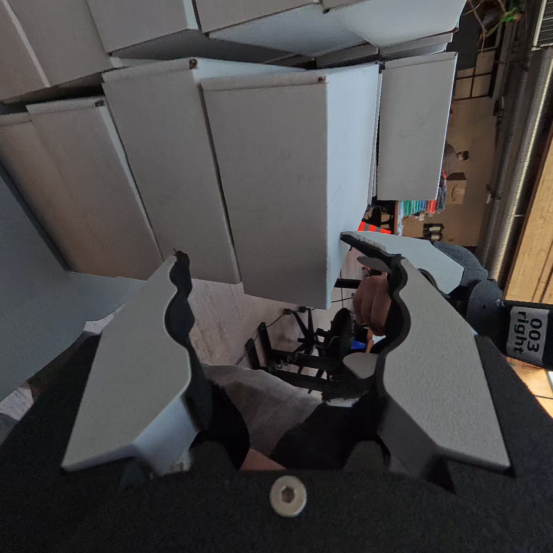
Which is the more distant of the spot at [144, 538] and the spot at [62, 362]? spot at [62, 362]
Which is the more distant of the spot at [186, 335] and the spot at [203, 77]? spot at [203, 77]
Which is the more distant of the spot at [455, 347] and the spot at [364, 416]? spot at [364, 416]
